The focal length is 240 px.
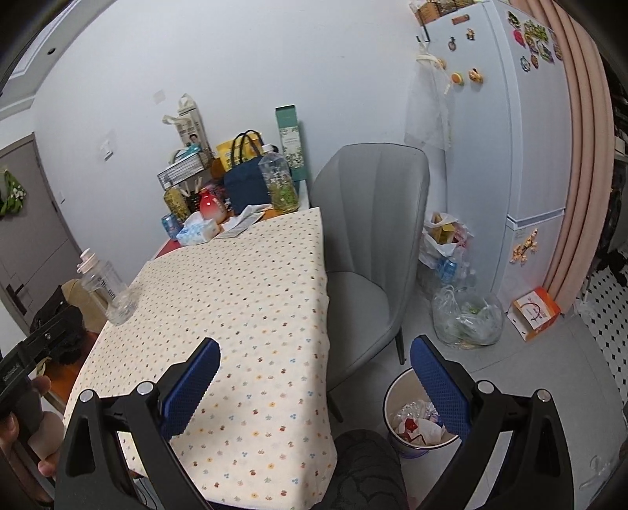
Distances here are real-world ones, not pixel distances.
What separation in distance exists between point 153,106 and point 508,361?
215.3 cm

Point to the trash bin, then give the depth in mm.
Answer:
(420, 416), 638 mm

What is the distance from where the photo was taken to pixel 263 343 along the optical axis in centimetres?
37.0

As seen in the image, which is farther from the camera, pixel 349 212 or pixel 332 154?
pixel 332 154

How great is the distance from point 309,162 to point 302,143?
0.099m

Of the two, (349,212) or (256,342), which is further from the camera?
(349,212)

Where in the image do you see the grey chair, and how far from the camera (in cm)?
(373,251), 79.3 cm

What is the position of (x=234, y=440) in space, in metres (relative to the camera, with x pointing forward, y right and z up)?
(0.245, -0.105, -0.224)

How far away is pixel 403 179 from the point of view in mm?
567

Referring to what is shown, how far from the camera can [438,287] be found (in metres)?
1.068

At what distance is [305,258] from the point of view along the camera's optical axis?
535 mm

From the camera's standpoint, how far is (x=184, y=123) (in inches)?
32.42

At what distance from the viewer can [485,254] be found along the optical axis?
92.3 centimetres

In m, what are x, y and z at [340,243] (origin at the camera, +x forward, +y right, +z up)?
(0.886, 0.099, 0.096)

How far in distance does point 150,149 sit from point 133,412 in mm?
1404

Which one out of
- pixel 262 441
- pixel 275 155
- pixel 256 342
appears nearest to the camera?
pixel 262 441

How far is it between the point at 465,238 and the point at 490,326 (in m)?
0.462

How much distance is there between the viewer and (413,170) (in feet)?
1.741

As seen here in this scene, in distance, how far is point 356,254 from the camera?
34.34 inches
